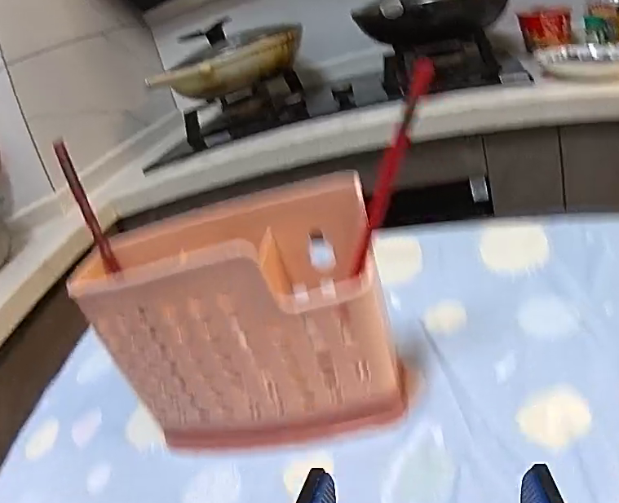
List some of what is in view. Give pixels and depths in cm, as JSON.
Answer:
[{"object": "bright red chopstick", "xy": [392, 168], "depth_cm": 27.6}, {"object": "dark red chopstick", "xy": [86, 208], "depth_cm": 33.7}]

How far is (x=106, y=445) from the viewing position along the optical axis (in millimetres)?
383

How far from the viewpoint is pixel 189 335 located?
0.288 meters

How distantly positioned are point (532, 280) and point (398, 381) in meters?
0.162

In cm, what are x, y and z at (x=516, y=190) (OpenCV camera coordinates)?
(32.4, -10.7, 76.3)

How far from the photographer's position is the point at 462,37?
0.899 meters

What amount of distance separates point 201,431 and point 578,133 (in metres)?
0.673

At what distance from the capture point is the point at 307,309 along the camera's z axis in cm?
26.9

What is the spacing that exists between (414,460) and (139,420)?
244 mm

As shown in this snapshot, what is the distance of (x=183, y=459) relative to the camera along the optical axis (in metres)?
0.340

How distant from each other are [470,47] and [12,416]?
3.378ft

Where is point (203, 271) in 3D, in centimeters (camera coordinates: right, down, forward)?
(-5.5, 0.9, 26.1)

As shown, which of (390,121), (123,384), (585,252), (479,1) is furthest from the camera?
(479,1)

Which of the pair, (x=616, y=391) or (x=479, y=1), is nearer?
(x=616, y=391)

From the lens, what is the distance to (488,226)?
0.451 metres

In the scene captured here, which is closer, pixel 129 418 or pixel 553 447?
pixel 553 447

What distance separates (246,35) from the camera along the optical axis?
103.3cm

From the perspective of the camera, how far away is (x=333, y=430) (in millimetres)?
312
